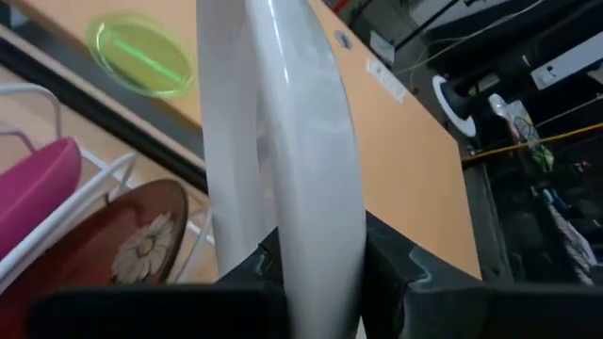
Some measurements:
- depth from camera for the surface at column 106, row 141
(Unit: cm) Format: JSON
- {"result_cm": 37.5}
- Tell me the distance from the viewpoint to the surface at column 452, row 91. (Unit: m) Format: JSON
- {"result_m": 1.787}
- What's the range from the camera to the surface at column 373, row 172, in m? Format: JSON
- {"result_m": 0.754}
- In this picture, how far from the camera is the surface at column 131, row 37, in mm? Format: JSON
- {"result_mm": 462}
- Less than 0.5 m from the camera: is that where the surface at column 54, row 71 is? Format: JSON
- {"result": true}
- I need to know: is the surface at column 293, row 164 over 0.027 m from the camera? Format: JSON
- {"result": true}
